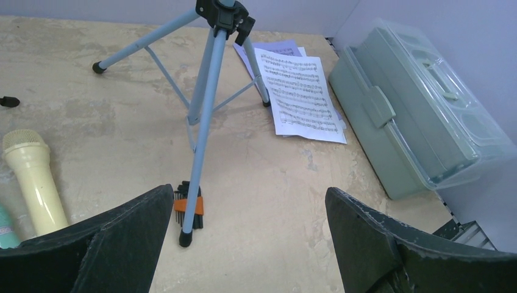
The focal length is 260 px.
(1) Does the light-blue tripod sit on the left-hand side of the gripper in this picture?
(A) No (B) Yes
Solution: (B)
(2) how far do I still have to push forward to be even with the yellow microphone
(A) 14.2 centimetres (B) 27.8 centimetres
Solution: (A)
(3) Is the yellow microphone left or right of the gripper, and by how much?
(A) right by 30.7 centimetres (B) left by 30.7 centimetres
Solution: (B)
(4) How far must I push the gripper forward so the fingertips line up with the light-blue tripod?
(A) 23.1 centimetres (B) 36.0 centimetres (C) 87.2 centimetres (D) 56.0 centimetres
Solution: (A)
